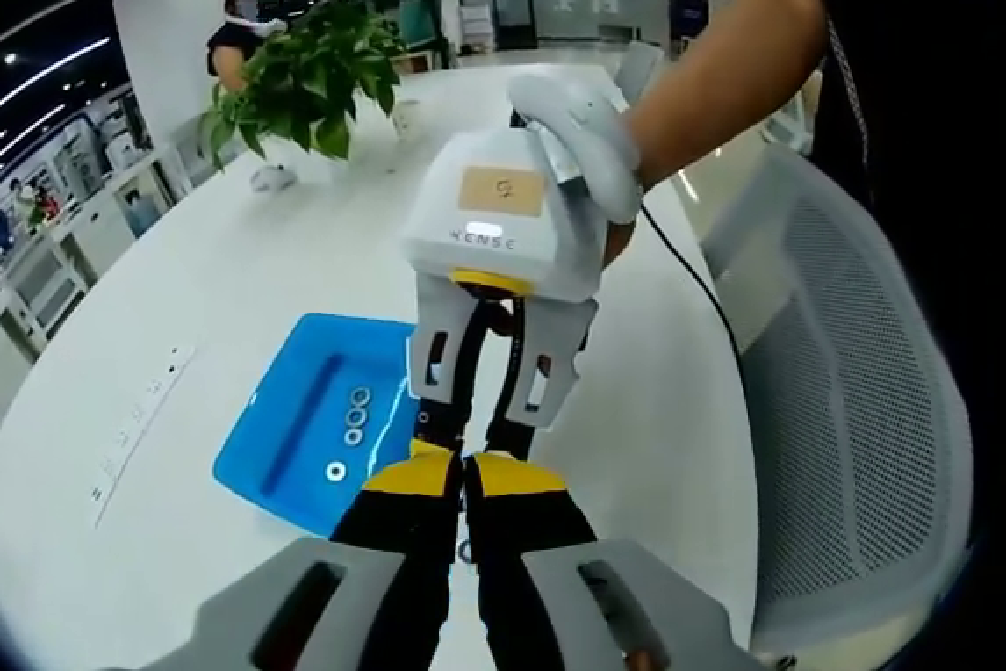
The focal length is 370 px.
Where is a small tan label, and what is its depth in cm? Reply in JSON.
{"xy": [490, 188], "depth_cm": 11.0}
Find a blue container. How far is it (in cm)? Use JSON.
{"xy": [280, 450], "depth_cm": 25.6}
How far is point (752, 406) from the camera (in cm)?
26.5
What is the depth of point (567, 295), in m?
0.125
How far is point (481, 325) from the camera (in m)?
0.183
